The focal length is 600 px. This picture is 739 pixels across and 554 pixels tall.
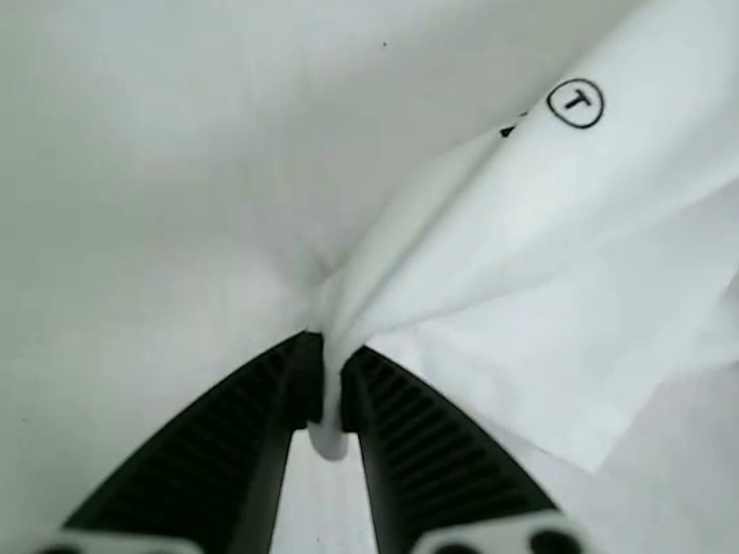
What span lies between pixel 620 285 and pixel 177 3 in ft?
0.560

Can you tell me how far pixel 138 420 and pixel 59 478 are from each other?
0.043 metres

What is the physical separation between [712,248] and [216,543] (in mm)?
162

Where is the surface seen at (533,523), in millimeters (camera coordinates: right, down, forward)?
(21, 32, 80)

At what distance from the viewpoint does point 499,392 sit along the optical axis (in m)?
0.189

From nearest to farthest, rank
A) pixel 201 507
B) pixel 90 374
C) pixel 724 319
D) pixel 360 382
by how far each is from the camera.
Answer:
1. pixel 201 507
2. pixel 360 382
3. pixel 724 319
4. pixel 90 374

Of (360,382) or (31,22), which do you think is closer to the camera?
(360,382)

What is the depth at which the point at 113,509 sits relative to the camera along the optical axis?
0.083 metres

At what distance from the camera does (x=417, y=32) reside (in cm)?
19.5

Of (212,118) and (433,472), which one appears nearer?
(433,472)

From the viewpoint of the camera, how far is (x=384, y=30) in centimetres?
19.6

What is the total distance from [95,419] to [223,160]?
0.111 metres

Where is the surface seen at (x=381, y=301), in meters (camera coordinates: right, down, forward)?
(0.003, 0.006, 0.151)

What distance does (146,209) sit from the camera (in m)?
0.216

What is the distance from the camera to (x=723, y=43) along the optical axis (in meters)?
0.164

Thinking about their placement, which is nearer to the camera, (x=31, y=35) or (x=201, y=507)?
(x=201, y=507)

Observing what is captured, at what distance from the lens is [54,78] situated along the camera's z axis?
21.3 centimetres

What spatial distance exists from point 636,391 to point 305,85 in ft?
0.473

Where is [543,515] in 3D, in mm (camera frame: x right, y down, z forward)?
(23, 32, 82)

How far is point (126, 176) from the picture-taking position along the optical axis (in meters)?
0.215

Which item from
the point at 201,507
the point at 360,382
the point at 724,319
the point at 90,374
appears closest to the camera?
the point at 201,507

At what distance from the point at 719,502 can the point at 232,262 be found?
0.183 meters

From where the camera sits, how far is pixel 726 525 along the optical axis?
0.675 ft
